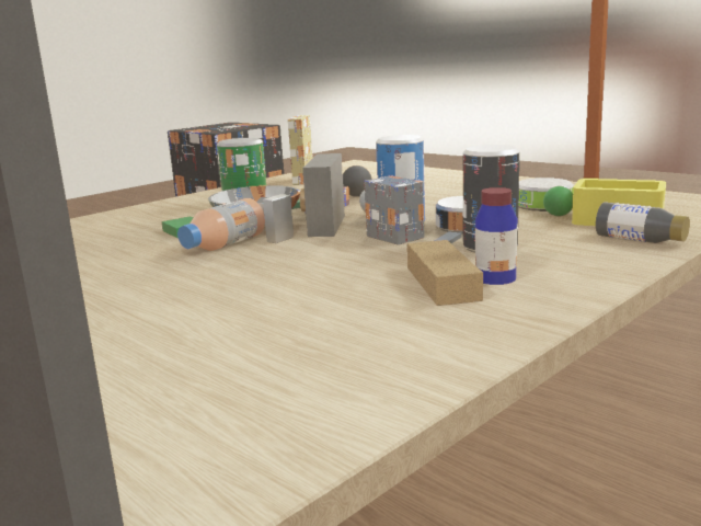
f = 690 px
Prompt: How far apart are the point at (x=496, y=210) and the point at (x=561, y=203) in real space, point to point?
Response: 295 mm.

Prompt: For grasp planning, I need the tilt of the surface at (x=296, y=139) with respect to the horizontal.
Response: 89 deg.

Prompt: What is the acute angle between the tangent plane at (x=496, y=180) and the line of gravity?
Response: 0 deg.

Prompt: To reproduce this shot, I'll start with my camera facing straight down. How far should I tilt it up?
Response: 73 deg.

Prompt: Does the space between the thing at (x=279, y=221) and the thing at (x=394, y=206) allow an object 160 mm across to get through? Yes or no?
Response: No.

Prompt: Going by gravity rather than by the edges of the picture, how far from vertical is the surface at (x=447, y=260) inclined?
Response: 90 deg.

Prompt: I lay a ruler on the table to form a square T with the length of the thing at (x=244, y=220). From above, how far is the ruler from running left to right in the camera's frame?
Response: 37 deg.

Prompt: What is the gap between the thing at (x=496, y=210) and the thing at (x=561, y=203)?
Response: 252 mm.

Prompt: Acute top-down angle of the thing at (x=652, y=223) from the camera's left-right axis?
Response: 42 deg.

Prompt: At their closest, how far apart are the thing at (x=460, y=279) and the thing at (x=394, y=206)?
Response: 99 mm.

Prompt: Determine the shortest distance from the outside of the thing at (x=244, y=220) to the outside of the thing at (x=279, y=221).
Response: 15 mm.

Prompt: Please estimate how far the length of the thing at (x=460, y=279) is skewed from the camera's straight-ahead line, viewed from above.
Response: 8 deg.

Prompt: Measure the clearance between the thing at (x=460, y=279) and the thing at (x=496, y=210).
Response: 14 mm.

